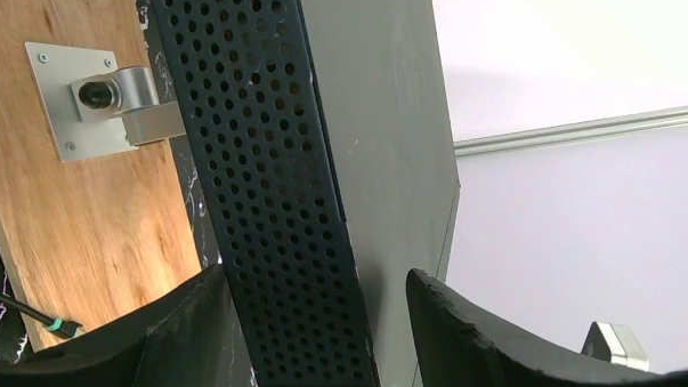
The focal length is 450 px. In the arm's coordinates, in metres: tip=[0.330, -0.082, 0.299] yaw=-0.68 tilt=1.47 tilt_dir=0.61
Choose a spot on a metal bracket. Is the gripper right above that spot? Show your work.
Metal bracket: at (103, 111)
Spot straight below the gripper: (318, 276)
Error right in the image ≈ 0.100 m (as if seen from straight overhead; perspective puts the point's pixel left of the landing spot)
Error up in the image ≈ 0.199 m
Image right, in the arm's axes = (cos(yaw), sin(yaw)) = (cos(-0.68), sin(-0.68)) = (0.778, -0.629)
Image up, in the arm's axes = (-sin(yaw), cos(yaw)) = (0.629, 0.778)
Move = error right · image right + error up · image up = 0.100 · (0.778, -0.629) + 0.199 · (0.629, 0.778) = (0.203, 0.092) m
New position = tip + move = (0.330, -0.082) + (0.203, 0.092) = (0.533, 0.010) m
Length of the move = √(0.203² + 0.092²) = 0.223 m
Lined up (within 0.02 m)? 0.223 ≥ 0.02, so no
